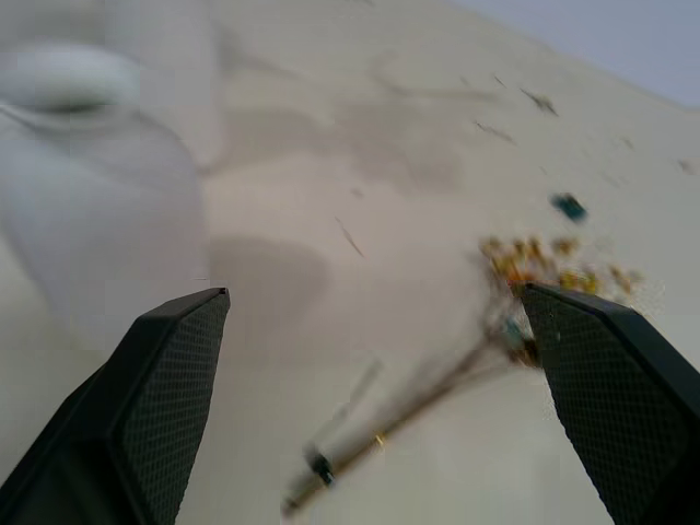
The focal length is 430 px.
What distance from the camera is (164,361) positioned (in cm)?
6.8

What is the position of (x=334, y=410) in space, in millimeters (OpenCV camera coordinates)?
(-5, 75, 216)

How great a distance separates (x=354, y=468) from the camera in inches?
7.99

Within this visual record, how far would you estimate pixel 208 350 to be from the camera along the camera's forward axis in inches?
3.54

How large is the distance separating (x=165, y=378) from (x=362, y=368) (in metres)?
0.174

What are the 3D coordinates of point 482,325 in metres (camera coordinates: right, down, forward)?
(0.086, 0.039, 0.267)

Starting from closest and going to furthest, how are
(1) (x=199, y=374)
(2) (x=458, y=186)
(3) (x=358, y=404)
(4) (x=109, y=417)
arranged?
(4) (x=109, y=417) < (1) (x=199, y=374) < (3) (x=358, y=404) < (2) (x=458, y=186)

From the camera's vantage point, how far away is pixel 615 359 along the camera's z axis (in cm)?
7.0

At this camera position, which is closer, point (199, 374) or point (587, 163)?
point (199, 374)

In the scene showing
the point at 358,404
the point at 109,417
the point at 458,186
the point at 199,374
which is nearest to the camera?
the point at 109,417

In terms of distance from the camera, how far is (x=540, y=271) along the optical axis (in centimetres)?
30.7

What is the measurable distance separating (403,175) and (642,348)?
11.50 inches

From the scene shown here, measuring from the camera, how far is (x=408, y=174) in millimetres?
350

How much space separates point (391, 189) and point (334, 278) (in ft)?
0.337

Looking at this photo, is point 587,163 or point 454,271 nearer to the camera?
point 454,271

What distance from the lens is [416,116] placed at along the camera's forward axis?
407 mm

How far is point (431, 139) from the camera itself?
389 mm

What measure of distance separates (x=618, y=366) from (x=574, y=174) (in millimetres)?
398

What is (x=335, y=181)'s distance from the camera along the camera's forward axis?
322 mm

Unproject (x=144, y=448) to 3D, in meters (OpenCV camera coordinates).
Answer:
(-0.029, 0.027, 0.062)

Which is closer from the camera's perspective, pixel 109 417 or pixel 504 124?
pixel 109 417

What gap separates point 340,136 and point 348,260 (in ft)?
0.433
